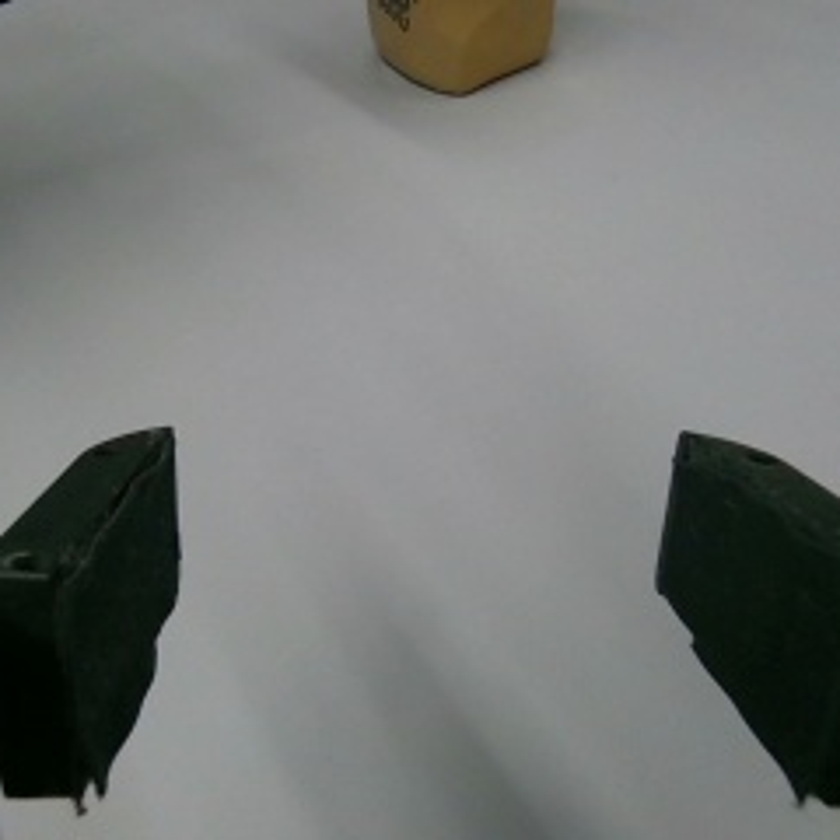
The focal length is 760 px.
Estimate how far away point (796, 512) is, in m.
0.079
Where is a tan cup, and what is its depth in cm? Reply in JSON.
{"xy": [453, 43], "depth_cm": 30.2}
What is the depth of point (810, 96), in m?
0.279
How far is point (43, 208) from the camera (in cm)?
31.9
